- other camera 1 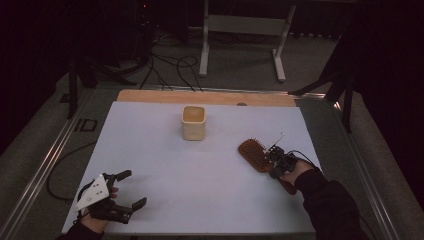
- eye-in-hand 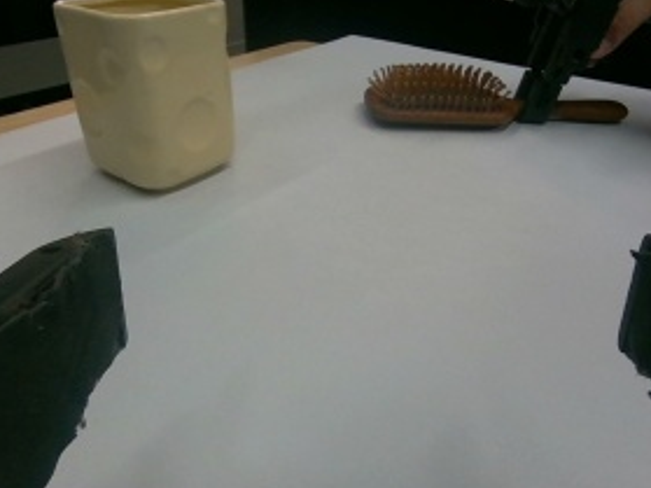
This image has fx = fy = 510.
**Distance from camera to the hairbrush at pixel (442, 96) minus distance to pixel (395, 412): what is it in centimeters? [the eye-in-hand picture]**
24.6 cm

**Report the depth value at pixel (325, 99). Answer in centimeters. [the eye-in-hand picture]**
49.6 cm

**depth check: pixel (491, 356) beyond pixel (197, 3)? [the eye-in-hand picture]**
No

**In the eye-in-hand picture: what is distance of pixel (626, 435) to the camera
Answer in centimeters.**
19.1 cm

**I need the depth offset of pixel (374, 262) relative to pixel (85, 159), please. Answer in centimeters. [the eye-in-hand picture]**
-9.4 cm

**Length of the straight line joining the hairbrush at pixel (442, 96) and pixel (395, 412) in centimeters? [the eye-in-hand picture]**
32.3 cm

